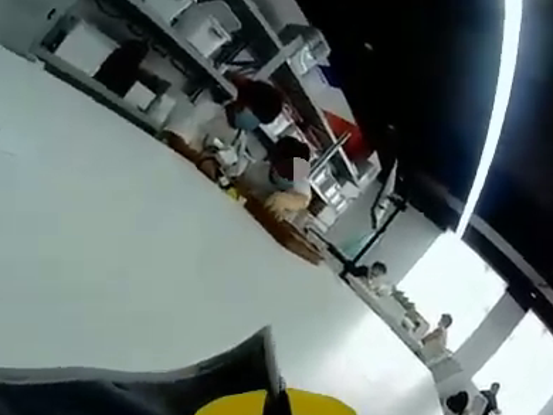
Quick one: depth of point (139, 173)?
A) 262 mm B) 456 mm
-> B
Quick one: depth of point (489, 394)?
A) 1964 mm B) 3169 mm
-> B
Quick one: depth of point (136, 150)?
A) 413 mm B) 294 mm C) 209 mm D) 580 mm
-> D
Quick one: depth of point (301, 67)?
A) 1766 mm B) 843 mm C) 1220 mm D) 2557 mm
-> D
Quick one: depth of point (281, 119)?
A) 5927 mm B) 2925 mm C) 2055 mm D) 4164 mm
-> B
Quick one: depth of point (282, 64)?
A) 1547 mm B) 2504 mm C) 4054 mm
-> B
